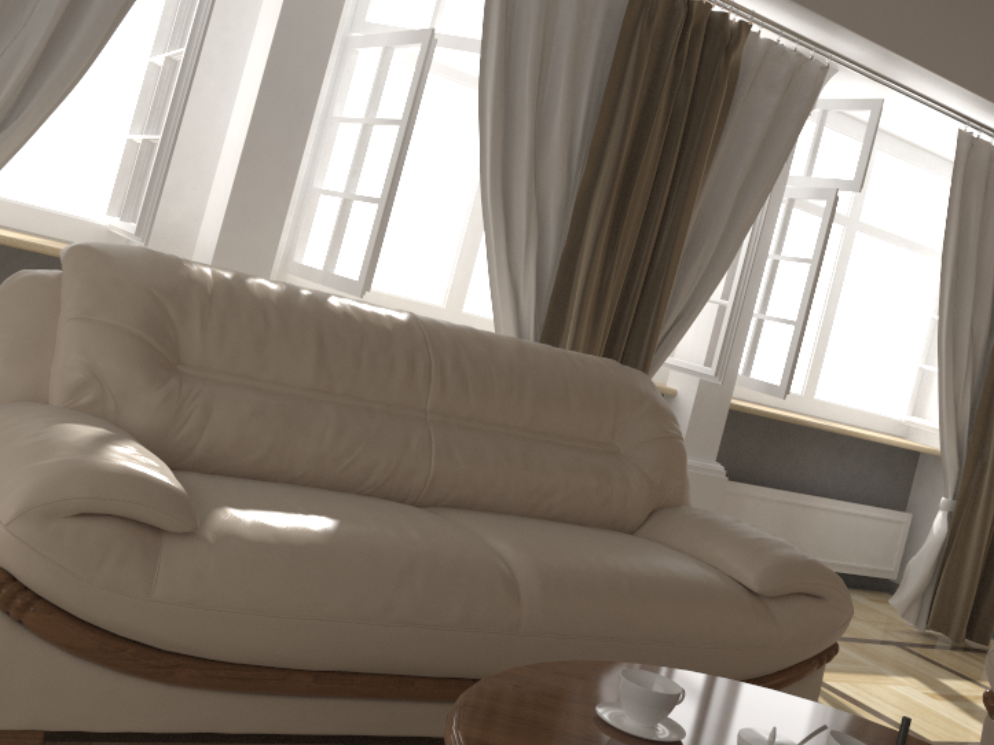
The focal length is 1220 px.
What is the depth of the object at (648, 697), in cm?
196.7
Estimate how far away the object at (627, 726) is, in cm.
196.1
